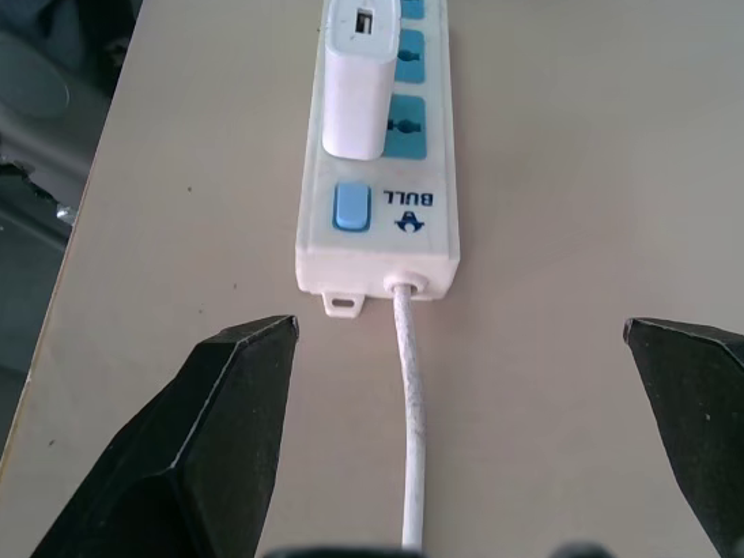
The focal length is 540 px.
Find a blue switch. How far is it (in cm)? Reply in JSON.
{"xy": [351, 206], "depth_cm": 18.2}
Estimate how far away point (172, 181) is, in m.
0.225
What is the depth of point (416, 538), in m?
0.174
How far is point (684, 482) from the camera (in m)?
0.083
